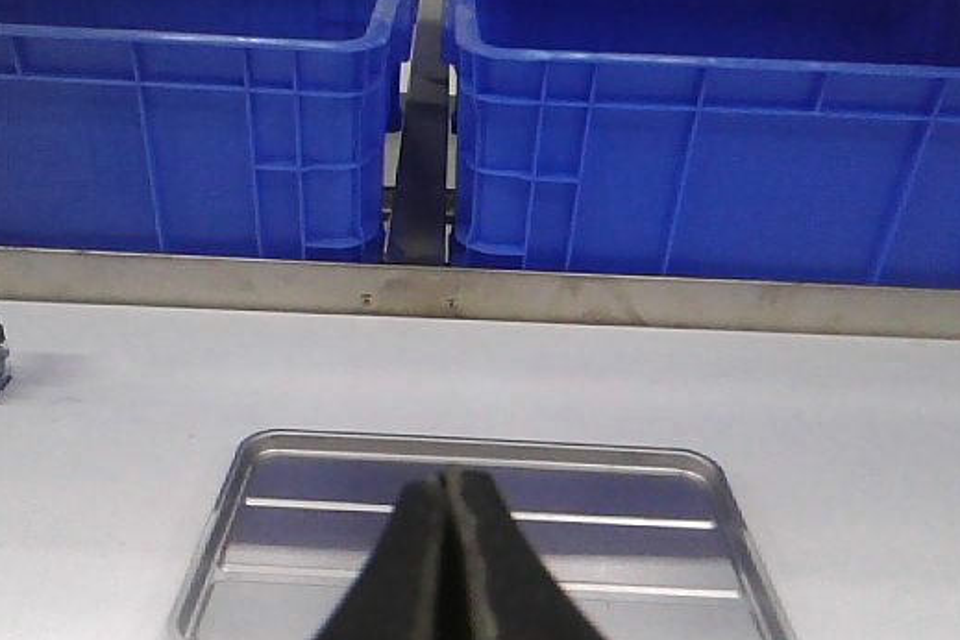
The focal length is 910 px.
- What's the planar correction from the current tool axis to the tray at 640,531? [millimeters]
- Move 90 mm right and 173 mm down.
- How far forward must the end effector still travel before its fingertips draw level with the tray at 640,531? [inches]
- It's 9.9 in.
